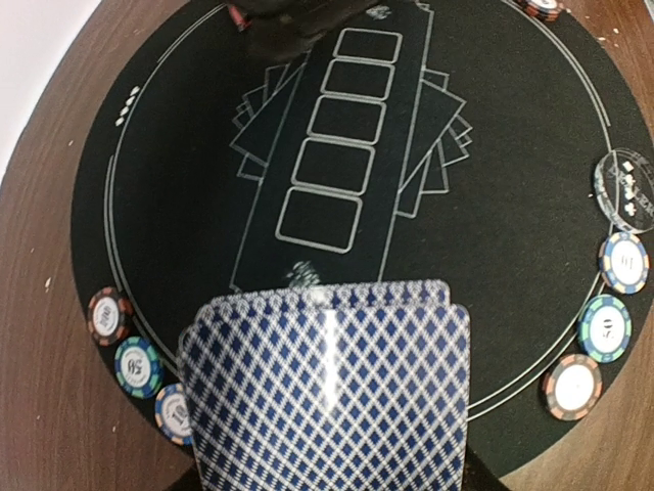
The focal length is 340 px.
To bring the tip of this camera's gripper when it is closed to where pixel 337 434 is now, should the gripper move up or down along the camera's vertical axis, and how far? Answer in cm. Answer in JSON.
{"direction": "up", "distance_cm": 2.0}

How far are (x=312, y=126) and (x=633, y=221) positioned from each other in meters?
0.23

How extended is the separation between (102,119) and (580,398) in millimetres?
429

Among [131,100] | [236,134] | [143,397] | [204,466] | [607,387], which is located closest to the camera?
[204,466]

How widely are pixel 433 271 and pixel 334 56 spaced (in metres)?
0.17

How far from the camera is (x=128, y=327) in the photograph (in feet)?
0.67

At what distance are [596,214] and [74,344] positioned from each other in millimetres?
394

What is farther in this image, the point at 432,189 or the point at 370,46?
the point at 370,46

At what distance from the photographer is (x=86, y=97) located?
27.0cm

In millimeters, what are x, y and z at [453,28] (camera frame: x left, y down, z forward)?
(-92, -179, 219)

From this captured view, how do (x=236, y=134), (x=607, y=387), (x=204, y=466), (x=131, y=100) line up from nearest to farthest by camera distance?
(x=204, y=466), (x=607, y=387), (x=236, y=134), (x=131, y=100)

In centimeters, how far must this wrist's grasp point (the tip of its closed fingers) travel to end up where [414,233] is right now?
12.8

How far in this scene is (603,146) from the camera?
7.30 inches

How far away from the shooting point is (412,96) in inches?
8.33

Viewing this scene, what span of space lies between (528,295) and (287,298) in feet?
0.55

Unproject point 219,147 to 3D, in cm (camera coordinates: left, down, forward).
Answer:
(8.2, -7.6, 22.4)

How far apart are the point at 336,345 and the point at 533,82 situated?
24.7 centimetres

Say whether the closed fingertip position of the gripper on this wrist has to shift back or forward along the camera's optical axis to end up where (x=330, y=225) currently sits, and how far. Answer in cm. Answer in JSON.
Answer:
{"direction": "forward", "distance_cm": 10.8}

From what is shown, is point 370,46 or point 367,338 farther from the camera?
point 370,46

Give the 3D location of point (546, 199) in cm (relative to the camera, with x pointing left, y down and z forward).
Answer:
(-13.1, -3.5, 18.6)

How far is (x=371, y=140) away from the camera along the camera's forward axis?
0.21 m

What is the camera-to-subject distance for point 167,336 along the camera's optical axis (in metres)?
0.20

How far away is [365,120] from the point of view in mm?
212

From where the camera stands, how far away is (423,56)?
0.22 meters

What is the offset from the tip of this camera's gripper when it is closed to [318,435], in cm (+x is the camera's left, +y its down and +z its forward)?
(0.4, -2.0, -3.5)

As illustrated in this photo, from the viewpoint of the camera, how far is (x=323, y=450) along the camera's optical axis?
58mm
